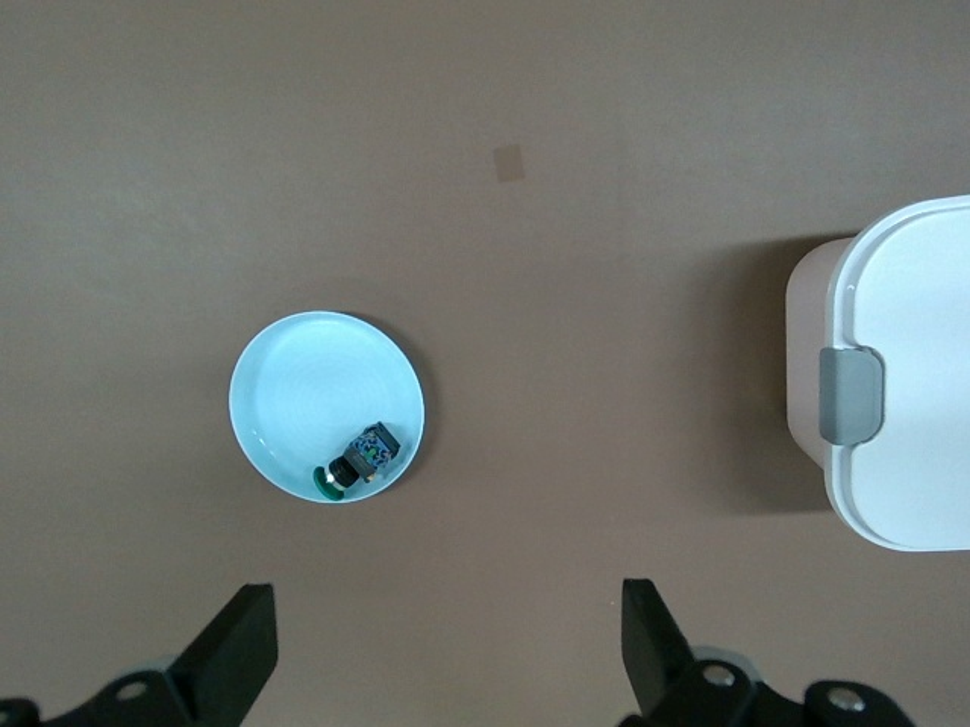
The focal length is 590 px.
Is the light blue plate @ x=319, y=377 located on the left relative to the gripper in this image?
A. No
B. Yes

B

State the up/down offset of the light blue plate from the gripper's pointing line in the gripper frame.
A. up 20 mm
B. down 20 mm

A

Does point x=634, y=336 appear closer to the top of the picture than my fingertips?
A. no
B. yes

B

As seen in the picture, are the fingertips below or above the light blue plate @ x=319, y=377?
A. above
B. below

B

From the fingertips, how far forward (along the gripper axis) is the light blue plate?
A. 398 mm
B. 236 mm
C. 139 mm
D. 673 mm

A

